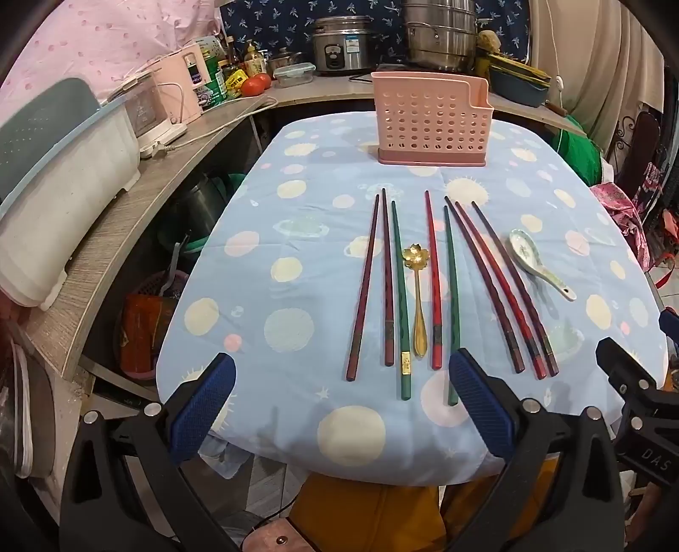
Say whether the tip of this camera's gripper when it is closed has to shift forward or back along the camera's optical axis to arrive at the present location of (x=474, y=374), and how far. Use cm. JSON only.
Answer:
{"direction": "back", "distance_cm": 4.5}

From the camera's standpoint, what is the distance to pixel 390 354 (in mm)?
208

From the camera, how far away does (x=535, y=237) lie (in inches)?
10.35

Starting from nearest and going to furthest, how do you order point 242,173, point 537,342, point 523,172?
point 537,342 → point 523,172 → point 242,173

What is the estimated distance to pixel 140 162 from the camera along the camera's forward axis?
18.00 inches

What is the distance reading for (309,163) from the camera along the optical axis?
1.374 ft

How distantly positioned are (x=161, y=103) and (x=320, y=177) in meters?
0.570

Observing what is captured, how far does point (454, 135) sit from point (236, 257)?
1.174 feet

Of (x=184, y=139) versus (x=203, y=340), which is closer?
(x=203, y=340)

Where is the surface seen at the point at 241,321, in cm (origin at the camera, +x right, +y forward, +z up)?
(-9.9, 24.6, -4.6)

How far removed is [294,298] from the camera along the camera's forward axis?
25.6cm

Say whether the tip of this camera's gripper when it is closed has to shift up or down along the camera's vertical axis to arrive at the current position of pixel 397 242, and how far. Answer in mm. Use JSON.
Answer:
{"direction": "up", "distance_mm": 71}

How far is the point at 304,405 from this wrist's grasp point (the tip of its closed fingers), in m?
0.097

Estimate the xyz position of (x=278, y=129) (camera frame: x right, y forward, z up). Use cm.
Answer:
(-21.1, 77.6, 49.9)

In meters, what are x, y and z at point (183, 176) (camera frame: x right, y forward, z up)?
(-0.267, 0.365, 0.170)

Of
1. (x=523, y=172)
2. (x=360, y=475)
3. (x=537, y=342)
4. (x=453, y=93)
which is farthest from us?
(x=523, y=172)

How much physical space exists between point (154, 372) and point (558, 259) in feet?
2.265

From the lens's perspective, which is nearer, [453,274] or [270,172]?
[453,274]

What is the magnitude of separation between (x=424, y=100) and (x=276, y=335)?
35.4cm

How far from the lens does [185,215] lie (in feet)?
1.887

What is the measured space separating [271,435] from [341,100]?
0.760 meters

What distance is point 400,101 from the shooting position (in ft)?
0.999

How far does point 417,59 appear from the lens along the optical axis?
65.4 cm

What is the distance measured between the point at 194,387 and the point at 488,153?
1.734 feet

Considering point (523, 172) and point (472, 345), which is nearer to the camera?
point (472, 345)

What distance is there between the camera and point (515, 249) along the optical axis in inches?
9.77

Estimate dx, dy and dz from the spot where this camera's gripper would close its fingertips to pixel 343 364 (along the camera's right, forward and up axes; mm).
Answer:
(3, 79, -40)
